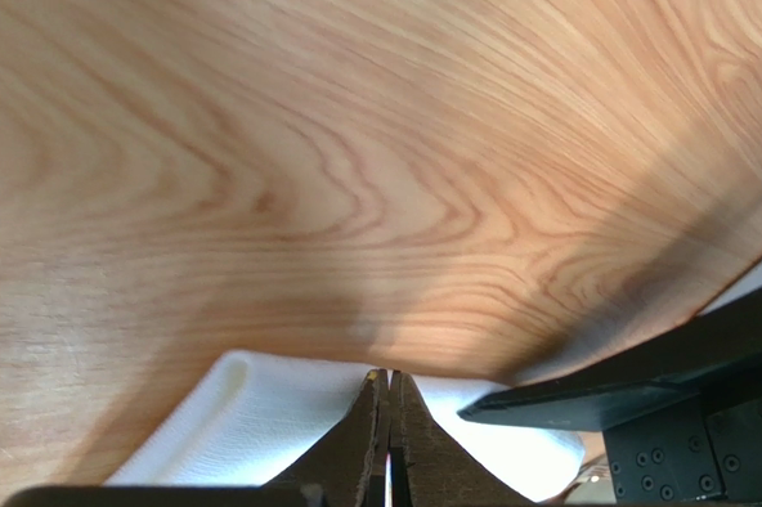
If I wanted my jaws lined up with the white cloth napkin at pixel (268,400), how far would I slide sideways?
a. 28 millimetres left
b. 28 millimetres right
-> a
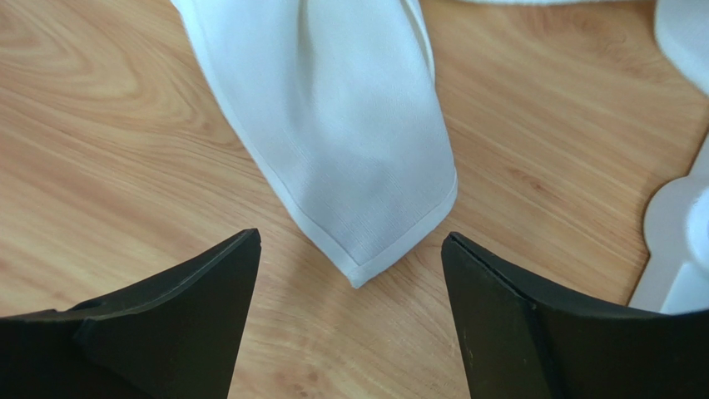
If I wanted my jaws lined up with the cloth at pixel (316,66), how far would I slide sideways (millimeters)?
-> 18 millimetres left
